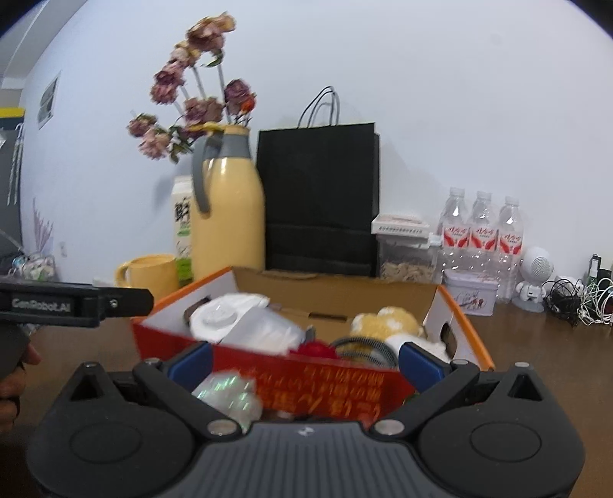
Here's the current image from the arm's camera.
The distance between the lens and the spot at x=80, y=244 is 1059 mm.
Measured from the camera, the spot at x=421, y=236 is 435 mm away.
In camera coordinates, the spot at x=256, y=112 has a depth of 628 mm.
The camera is separated from the spot at x=346, y=189 by 499 mm.
The camera is separated from the spot at x=258, y=239 by 492 mm.
Comparing the spot at x=233, y=45 and the spot at x=112, y=73, the smaller distance from the camera belongs to the spot at x=233, y=45.
The segment joining the spot at x=80, y=244 and the spot at x=112, y=73 has a length of 816 mm.
